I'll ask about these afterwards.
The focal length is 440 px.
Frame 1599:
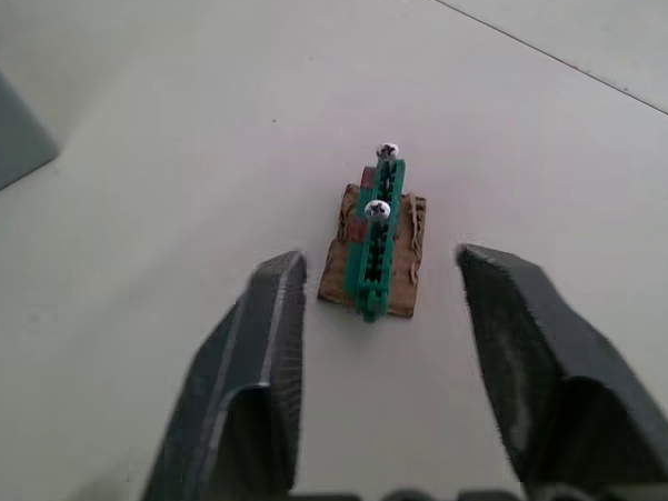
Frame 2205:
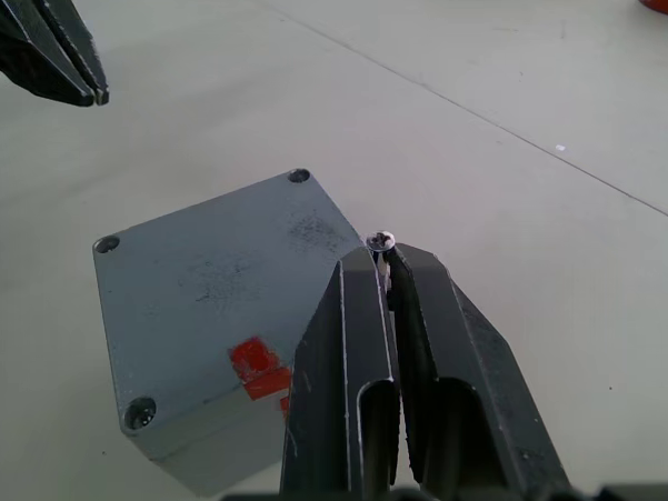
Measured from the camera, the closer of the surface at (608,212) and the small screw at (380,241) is the small screw at (380,241).
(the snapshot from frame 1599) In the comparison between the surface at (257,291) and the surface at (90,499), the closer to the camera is the surface at (257,291).
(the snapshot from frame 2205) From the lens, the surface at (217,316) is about 11.5 cm away.
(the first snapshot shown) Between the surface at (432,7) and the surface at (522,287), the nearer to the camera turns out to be the surface at (522,287).
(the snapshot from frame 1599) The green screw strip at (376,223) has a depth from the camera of 12.6 cm.
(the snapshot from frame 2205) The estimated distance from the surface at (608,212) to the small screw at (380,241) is 16.0 cm.
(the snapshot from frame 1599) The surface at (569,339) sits 6.2 cm from the camera.
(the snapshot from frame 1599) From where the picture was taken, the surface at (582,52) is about 18.4 cm away.
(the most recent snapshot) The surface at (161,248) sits 13.3 cm from the camera.
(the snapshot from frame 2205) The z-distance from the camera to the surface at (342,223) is 13.5 cm.
